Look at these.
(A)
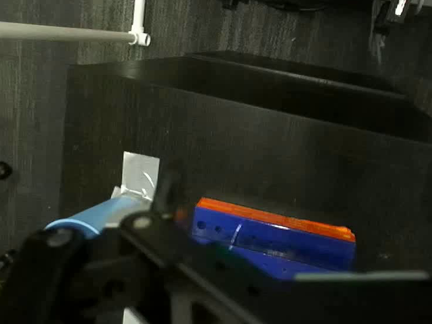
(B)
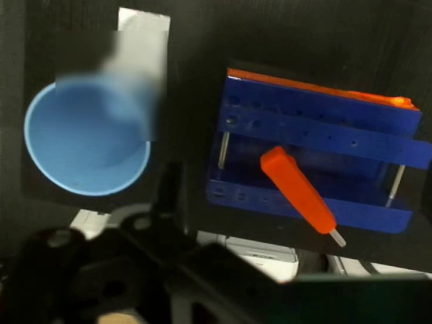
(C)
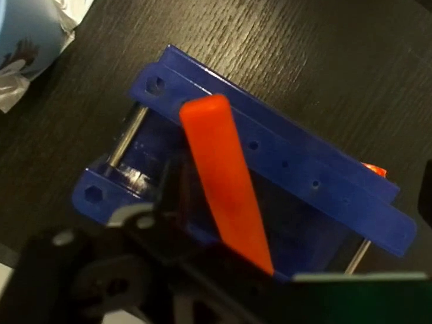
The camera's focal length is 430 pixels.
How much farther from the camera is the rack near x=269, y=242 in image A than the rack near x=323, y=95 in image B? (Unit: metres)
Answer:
0.101 meters.
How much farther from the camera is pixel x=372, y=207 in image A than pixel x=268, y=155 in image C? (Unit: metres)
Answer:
0.248 meters.
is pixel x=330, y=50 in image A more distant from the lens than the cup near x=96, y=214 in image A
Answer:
Yes.
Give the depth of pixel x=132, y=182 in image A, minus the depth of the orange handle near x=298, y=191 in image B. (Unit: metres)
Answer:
0.273 meters.
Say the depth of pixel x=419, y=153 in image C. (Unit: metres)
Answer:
Roughly 0.326 meters.
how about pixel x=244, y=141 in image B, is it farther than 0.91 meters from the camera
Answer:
No.
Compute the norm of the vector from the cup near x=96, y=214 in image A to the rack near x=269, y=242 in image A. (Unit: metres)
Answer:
Roughly 0.196 meters.
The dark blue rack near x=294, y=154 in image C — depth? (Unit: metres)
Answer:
Roughly 0.244 meters.
